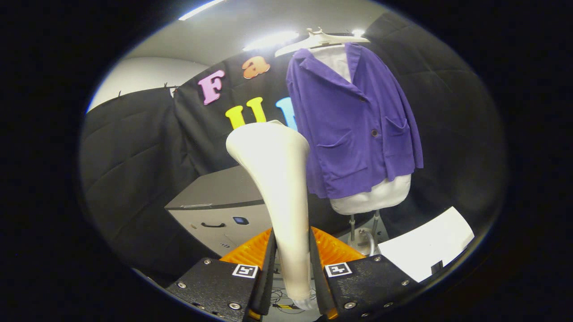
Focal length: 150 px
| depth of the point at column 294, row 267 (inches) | 4 |
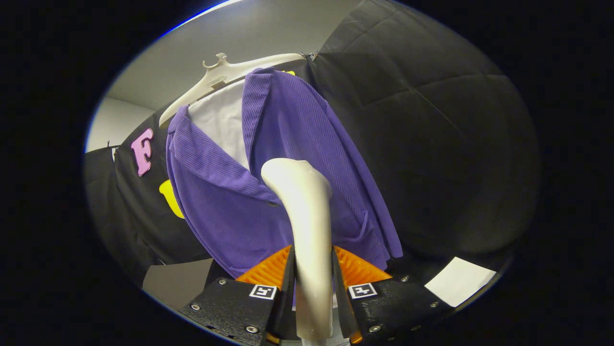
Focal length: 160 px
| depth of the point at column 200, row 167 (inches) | 8 |
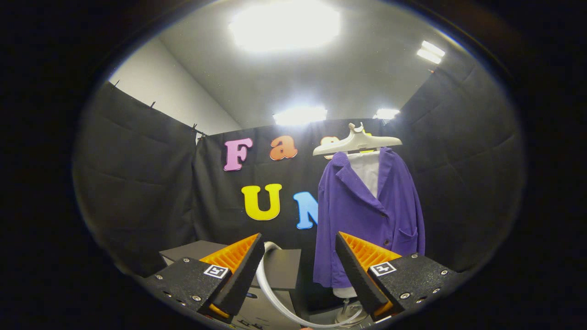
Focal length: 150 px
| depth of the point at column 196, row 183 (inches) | 39 |
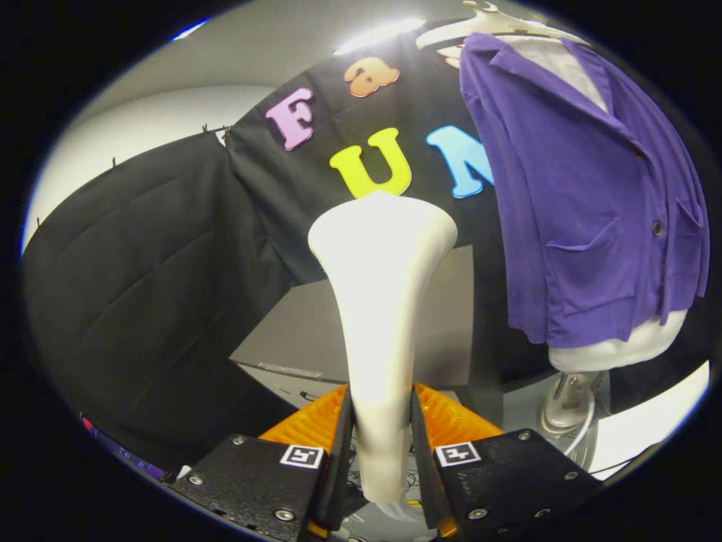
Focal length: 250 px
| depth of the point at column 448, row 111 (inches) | 24 |
